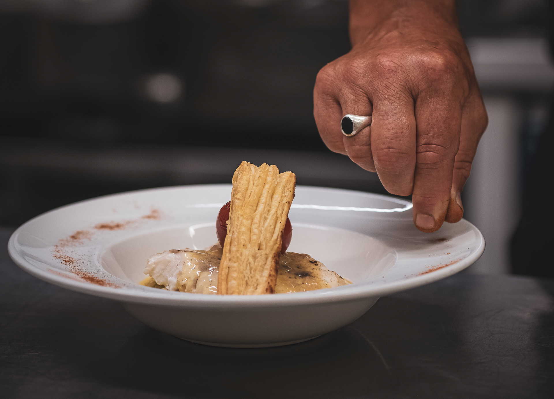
Between the red tomato at x=224, y=228 and the silver ring at x=354, y=123, the distance is 3.7 in.
The estimate for the length of the red tomato at x=224, y=228 is 1.8 in.
